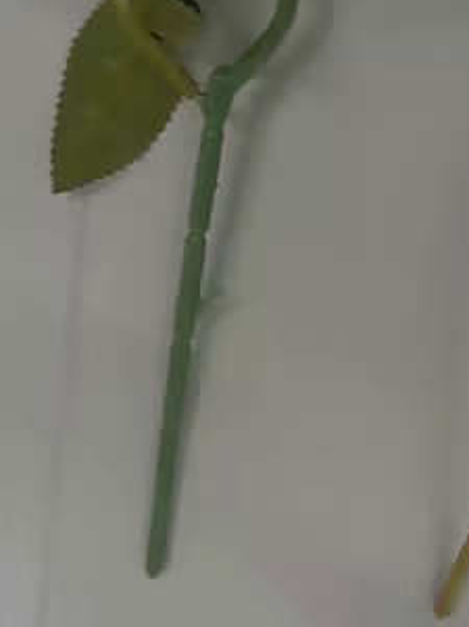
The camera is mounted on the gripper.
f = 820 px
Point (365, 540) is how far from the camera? ~243 millimetres
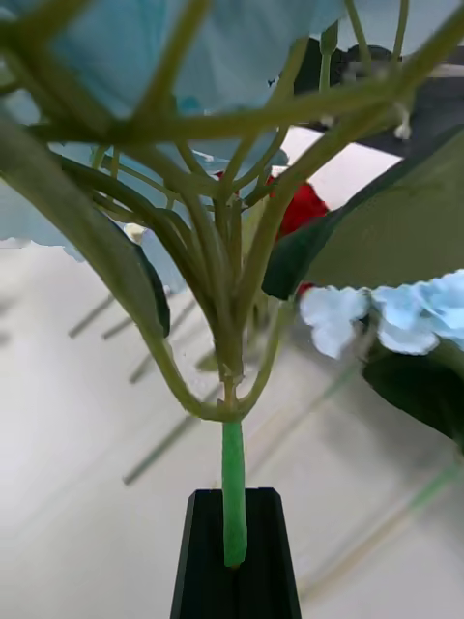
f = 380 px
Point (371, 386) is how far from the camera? ~339 millimetres
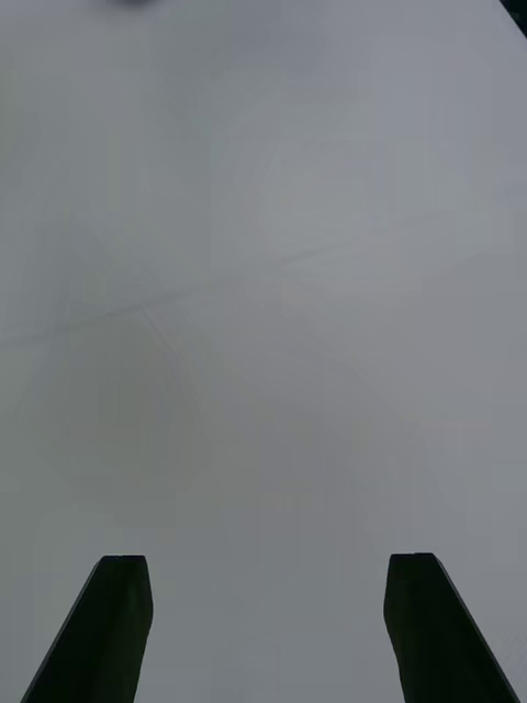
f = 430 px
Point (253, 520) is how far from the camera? ~284 millimetres
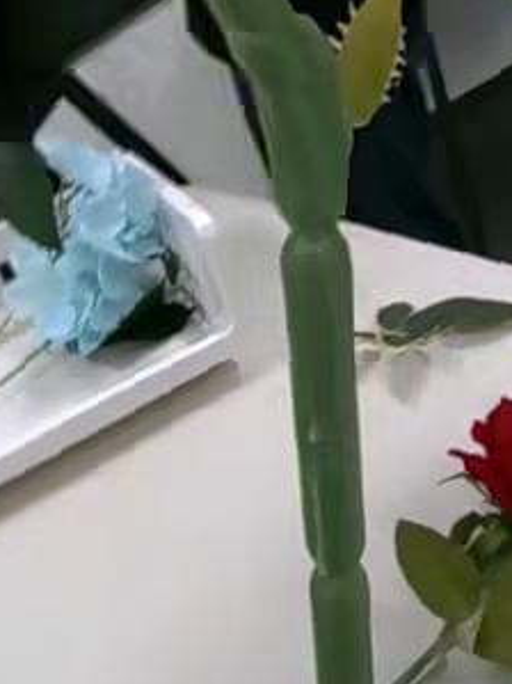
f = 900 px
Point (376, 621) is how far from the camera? ~463 millimetres
